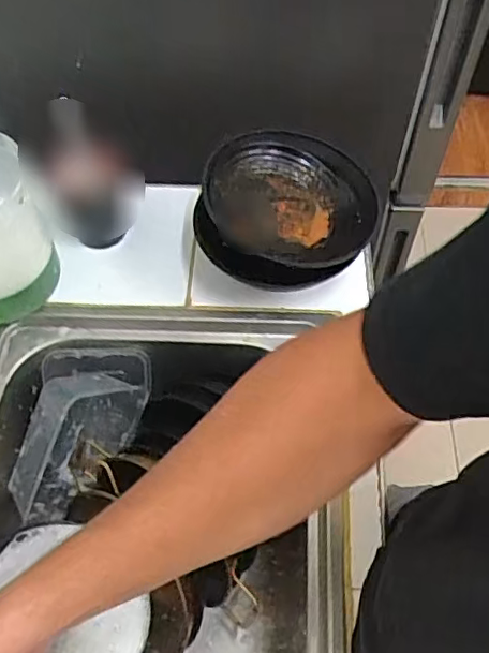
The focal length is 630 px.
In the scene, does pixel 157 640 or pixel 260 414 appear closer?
pixel 260 414

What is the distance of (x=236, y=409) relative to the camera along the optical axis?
0.35 metres

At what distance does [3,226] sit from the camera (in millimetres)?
560

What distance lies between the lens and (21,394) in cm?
68.3

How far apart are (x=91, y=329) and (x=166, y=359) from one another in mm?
86

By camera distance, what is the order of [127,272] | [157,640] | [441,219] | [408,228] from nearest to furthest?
[157,640]
[127,272]
[408,228]
[441,219]

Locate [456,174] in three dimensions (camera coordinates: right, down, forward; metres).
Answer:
(0.600, -0.431, 1.784)

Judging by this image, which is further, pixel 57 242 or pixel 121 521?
pixel 57 242

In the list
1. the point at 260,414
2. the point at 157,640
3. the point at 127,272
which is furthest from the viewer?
the point at 127,272

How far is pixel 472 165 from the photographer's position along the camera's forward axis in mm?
1800

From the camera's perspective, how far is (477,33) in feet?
2.44

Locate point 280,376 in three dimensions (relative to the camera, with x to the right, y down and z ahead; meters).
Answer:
(0.020, 0.028, 0.349)

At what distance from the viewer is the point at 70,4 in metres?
0.79

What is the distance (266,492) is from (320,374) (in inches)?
2.96

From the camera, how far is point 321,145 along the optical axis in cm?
66.6

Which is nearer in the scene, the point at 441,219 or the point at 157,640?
the point at 157,640

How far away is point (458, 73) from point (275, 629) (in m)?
0.70

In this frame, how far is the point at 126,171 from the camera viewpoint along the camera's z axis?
27.94 inches

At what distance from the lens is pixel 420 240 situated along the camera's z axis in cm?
155.5

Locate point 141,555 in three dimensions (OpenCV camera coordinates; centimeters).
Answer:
(-5.8, 12.8, 35.2)

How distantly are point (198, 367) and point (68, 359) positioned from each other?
140 mm

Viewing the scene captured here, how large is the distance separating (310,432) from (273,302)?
0.34m

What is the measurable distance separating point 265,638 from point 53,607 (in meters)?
0.39
